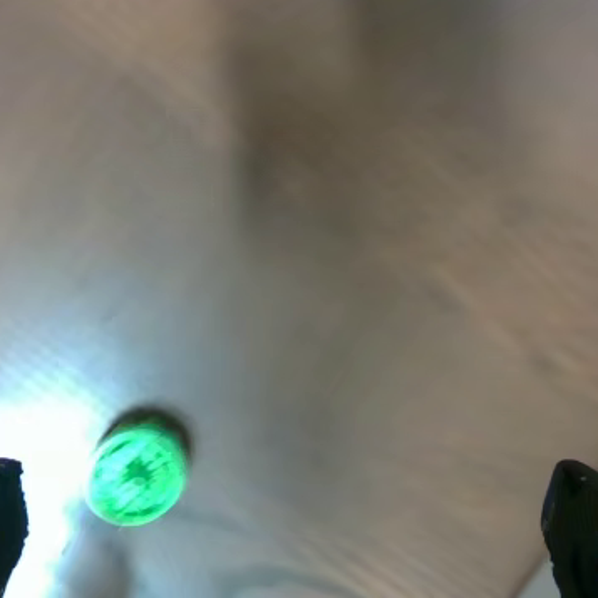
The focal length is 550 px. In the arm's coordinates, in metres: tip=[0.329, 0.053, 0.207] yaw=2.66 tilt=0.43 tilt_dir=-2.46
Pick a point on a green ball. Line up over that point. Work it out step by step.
Green ball: at (136, 481)
Going straight down, the gripper lands at: (205, 331)
Gap right in the picture ≈ -0.038 m
Gap up in the picture ≈ -0.079 m
Picture right, in the arm's axes = (cos(yaw), sin(yaw)) = (cos(2.66), sin(2.66)) = (-0.886, 0.463)
Picture up, in the arm's axes = (-sin(yaw), cos(yaw)) = (-0.463, -0.886)
Move = gap right * picture right + gap up * picture up = -0.038 * (-0.886, 0.463) + (-0.079) * (-0.463, -0.886) = (0.070, 0.052) m
New position = tip + move = (0.329, 0.053) + (0.070, 0.052) = (0.399, 0.105) m
Length of the move = sqrt(0.070^2 + 0.052^2) = 0.087 m
Lined up to begin with (within 0.02 m)? 0.087 >= 0.02, so no
